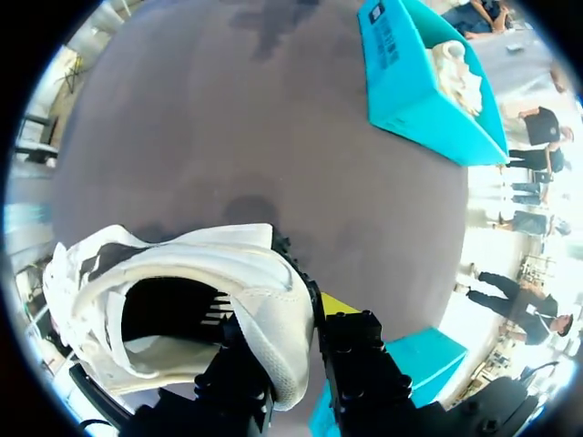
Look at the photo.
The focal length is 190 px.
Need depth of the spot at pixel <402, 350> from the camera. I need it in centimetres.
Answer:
I'd estimate 29.6 cm.
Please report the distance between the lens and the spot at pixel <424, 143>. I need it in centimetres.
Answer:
Maybe 27.9 cm.
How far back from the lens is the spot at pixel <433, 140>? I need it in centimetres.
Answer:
It's about 25.6 cm away.
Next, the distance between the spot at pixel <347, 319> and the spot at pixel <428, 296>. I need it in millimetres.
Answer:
About 387 mm apart.
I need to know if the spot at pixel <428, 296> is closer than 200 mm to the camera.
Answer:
No.
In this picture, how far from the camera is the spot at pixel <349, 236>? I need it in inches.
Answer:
The camera is 10.7 in from the spot at pixel <349, 236>.
